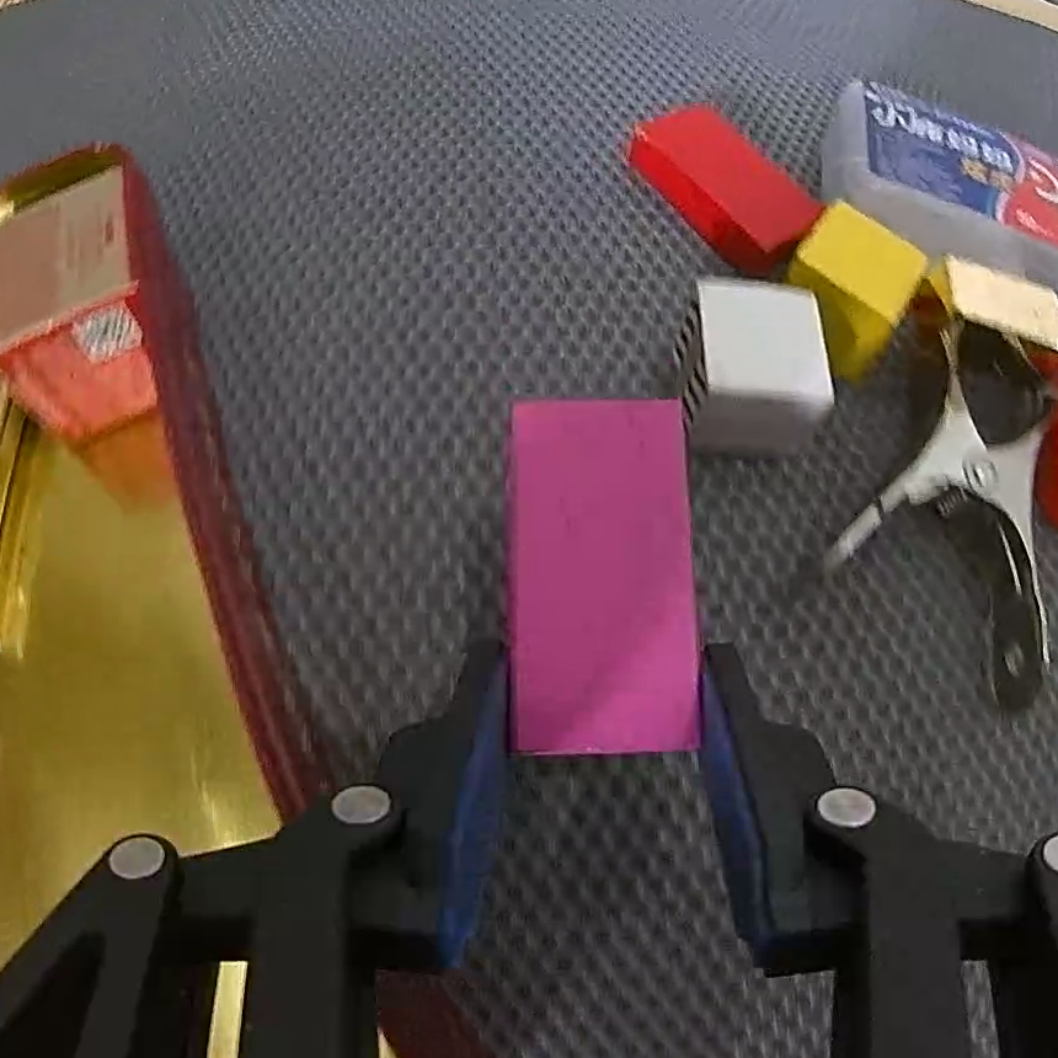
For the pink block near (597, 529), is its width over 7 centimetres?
No.
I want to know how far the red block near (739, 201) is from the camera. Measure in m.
0.203 metres.
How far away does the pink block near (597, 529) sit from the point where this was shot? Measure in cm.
11.9 centimetres.
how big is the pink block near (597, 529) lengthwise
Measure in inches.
2.2 inches.
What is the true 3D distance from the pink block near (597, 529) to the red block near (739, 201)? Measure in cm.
12.5 centimetres.
